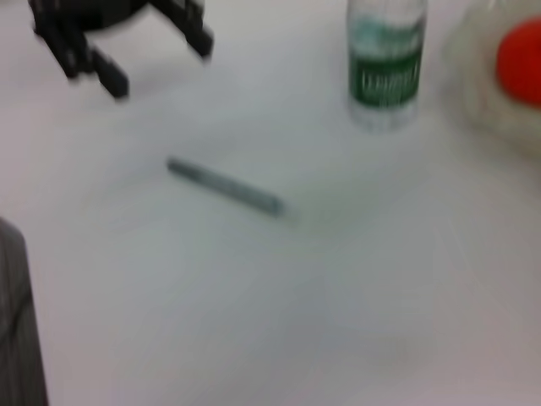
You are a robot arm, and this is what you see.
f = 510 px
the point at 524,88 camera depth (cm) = 43.2
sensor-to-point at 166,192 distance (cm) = 44.0
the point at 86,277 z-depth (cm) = 39.7
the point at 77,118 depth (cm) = 51.5
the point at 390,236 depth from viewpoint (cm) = 38.5
